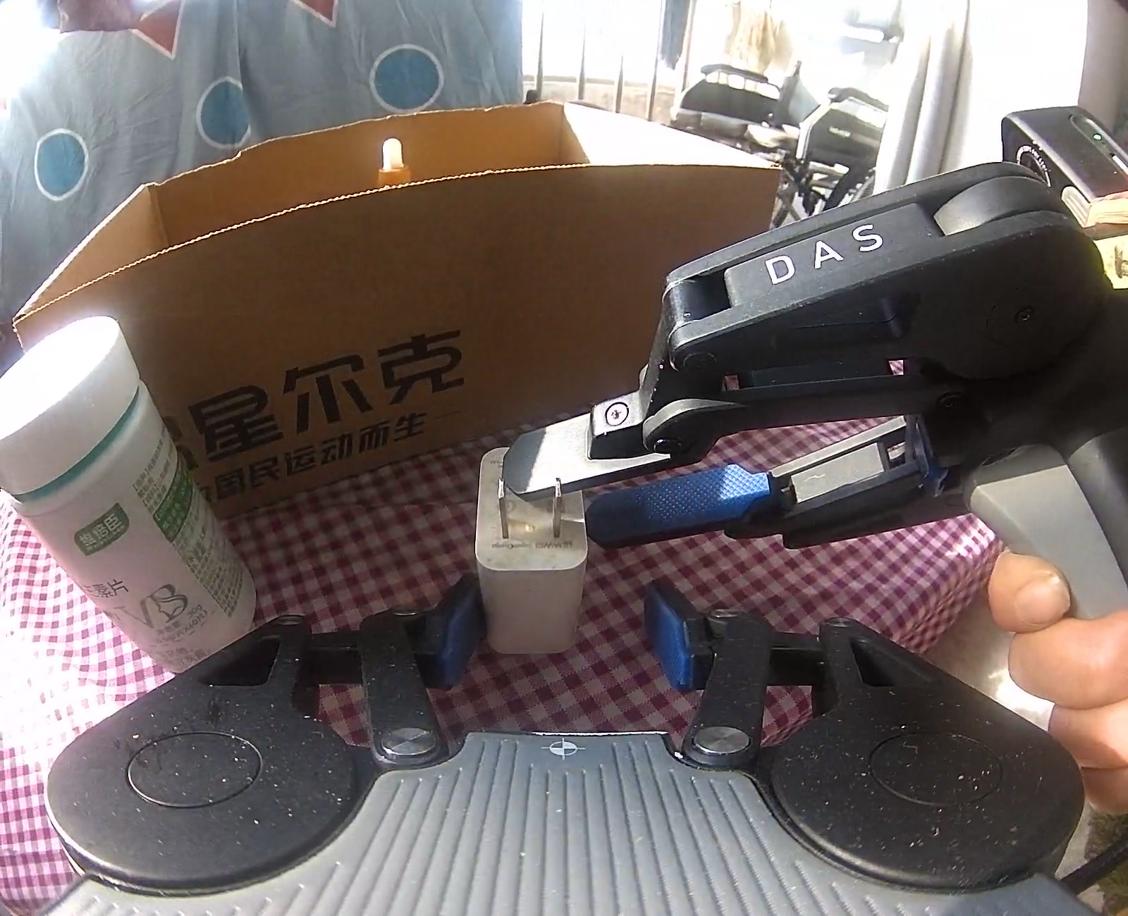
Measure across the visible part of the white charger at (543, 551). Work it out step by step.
Physical size ≈ 2.5 cm
Endpoints: (475, 551), (586, 551)
Size in the image = 586 - 475 = 111 px
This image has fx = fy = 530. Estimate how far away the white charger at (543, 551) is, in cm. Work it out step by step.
Depth = focal length * physical size / size in the image = 530 * 2.5 / 111 = 11.9 cm
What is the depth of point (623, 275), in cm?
19.0
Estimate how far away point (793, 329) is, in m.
0.073
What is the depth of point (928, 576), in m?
0.168
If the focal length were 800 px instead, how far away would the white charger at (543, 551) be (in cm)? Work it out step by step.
Depth = focal length * physical size / size in the image = 800 * 2.5 / 111 = 18.0 cm
